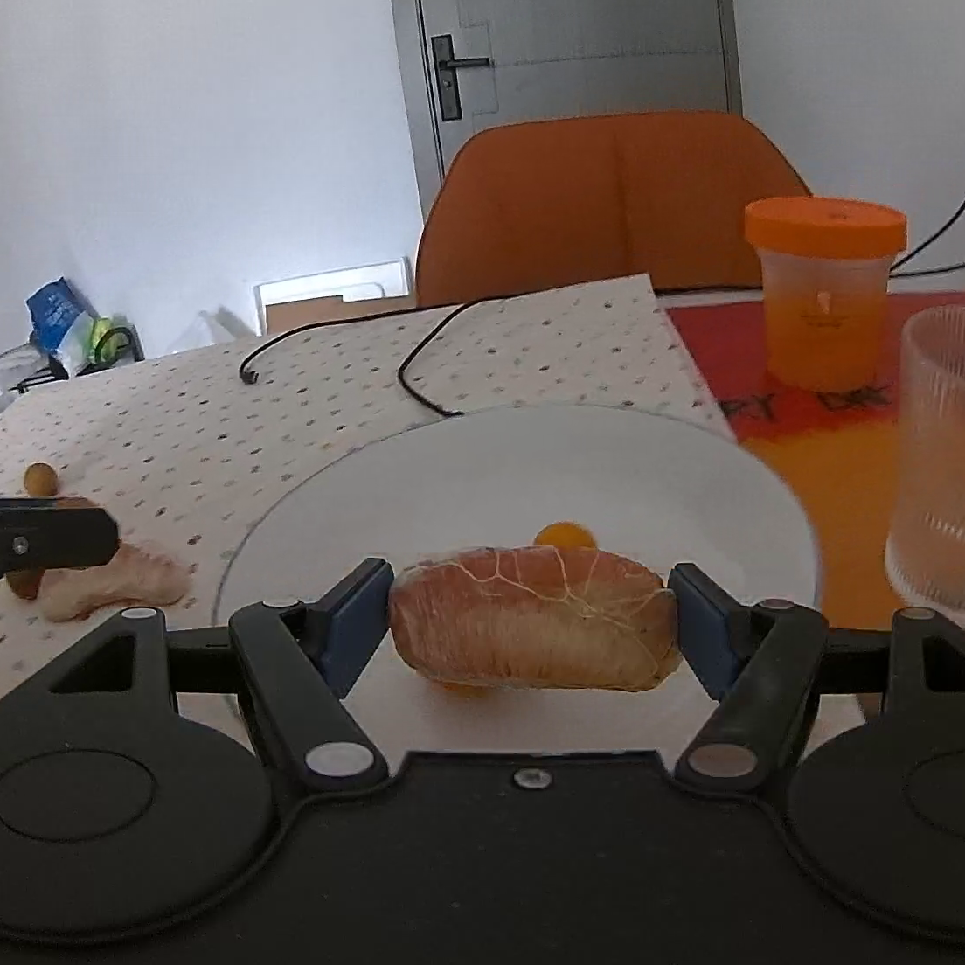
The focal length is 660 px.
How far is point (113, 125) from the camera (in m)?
1.479
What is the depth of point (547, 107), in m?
1.526
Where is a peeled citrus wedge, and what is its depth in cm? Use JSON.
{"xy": [534, 619], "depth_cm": 11.8}
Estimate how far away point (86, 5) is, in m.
1.299
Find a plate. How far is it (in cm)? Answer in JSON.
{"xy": [515, 486], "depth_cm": 28.2}
